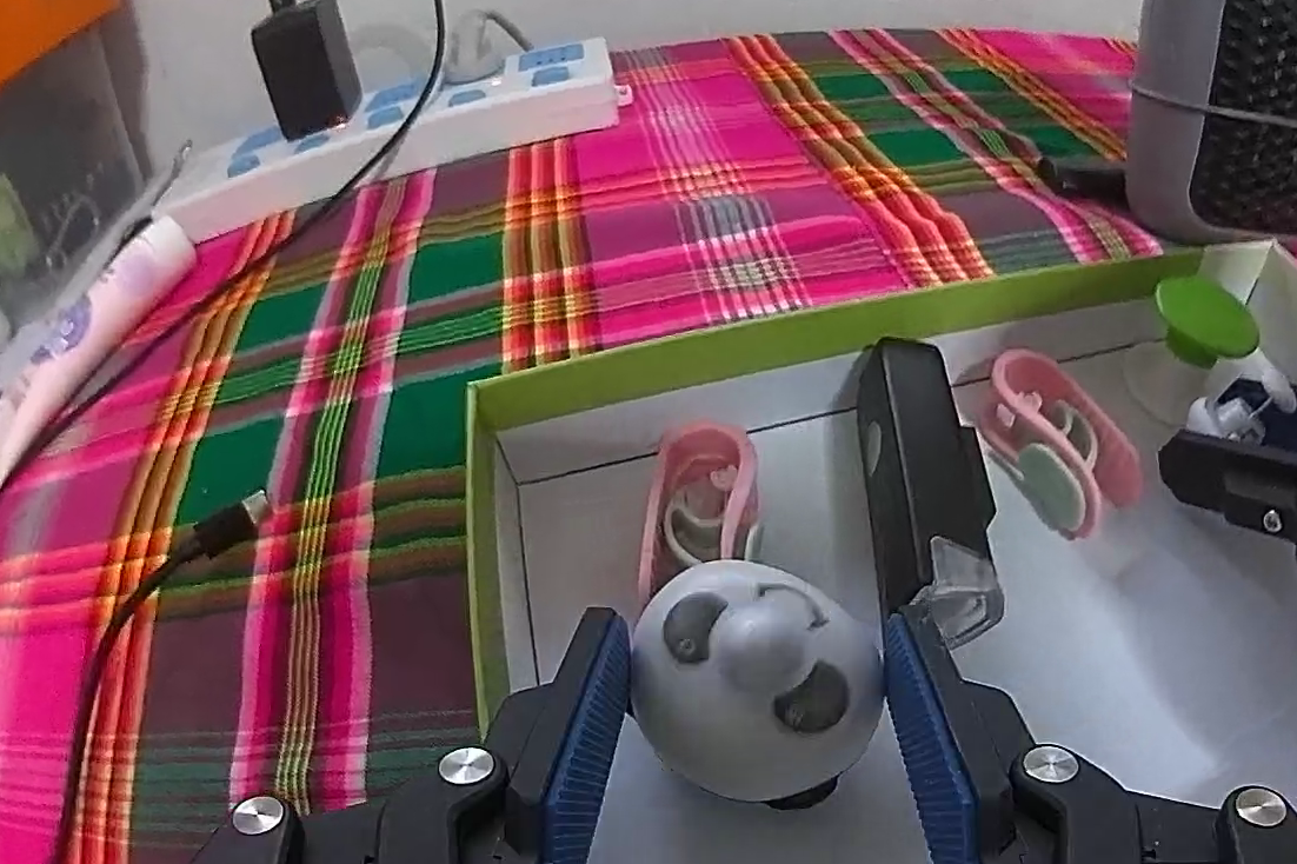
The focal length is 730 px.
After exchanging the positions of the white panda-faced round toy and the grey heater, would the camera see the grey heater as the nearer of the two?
yes
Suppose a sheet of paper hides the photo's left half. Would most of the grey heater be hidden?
no
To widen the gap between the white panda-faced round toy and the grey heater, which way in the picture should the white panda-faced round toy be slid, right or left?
left
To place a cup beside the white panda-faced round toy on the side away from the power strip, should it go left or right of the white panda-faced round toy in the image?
right
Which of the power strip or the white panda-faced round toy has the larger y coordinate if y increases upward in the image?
the power strip
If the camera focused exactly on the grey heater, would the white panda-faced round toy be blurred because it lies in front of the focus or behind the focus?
in front of the focus
